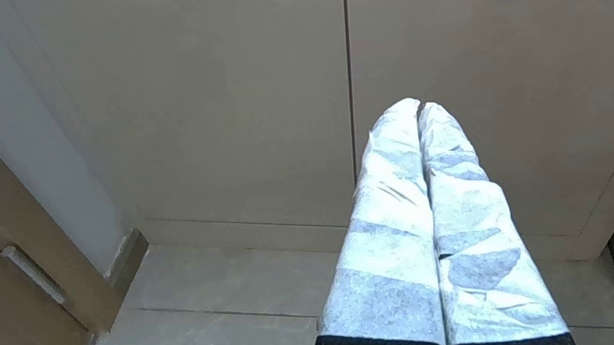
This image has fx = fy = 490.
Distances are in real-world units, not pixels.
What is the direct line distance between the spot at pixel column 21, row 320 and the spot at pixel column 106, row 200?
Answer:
267 millimetres
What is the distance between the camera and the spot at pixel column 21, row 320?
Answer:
829 millimetres
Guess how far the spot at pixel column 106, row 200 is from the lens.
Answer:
1027 millimetres
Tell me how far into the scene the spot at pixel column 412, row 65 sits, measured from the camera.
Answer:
675 millimetres
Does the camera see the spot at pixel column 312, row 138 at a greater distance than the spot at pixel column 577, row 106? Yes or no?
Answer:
yes
